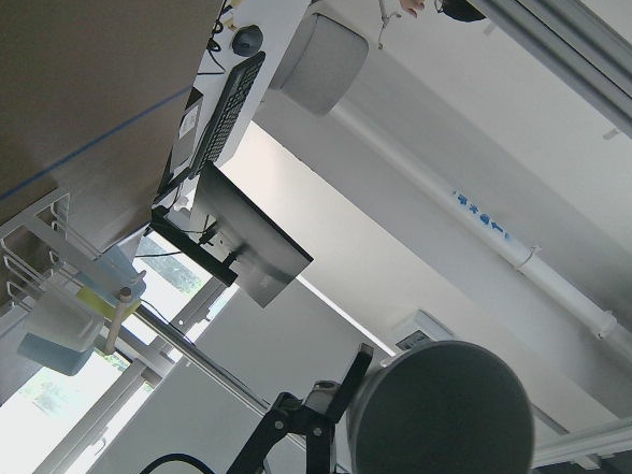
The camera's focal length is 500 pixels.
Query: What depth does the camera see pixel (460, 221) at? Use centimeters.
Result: ~267.6 centimeters
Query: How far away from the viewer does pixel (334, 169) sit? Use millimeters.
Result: ~2515 millimeters
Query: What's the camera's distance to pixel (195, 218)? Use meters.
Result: ~1.317 meters
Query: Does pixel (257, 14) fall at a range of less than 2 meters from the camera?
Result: Yes
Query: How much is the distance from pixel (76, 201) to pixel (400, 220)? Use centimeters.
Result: ~195.2 centimeters
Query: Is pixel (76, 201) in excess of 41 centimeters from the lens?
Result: Yes
